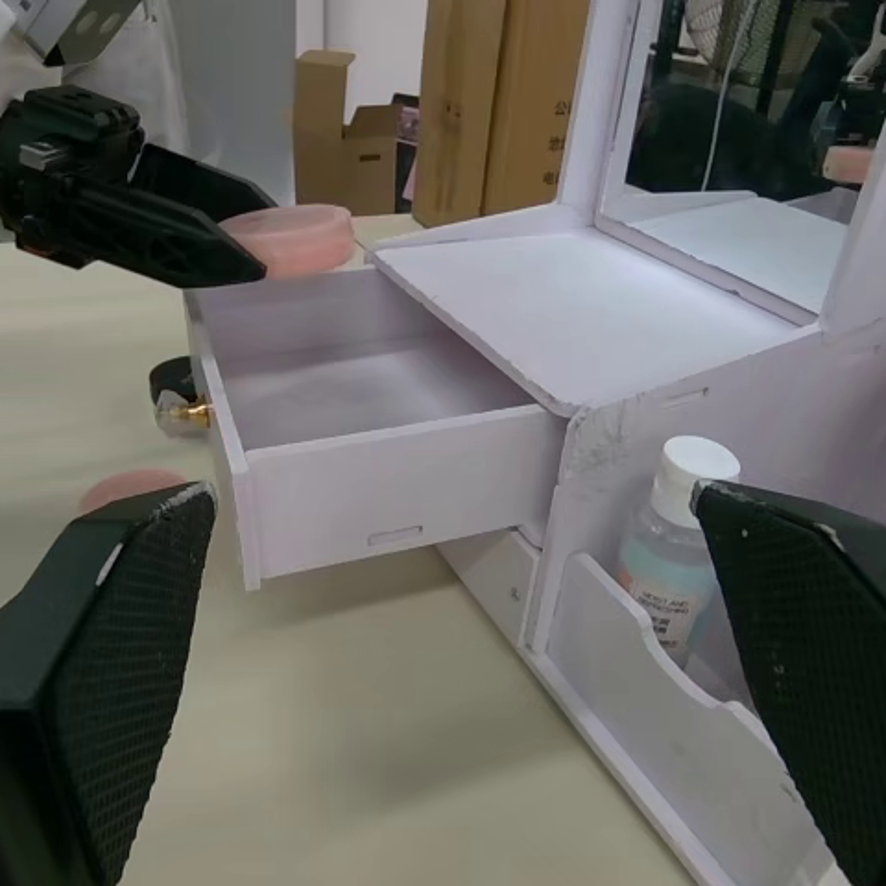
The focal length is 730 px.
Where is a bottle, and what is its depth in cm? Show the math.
Location: (665, 567)
Opposite edges: (656, 634), (693, 438)
Size in the image = sqrt((693 - 656)^2 + (634 - 438)^2) = 199 px
Real size: about 6.5 cm
Distance from the camera = focal length * real size / size in the image = 730 * 6.5 / 199 = 23.8 cm
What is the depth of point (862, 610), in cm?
6.9
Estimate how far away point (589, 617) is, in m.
0.245
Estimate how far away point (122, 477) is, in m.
0.375
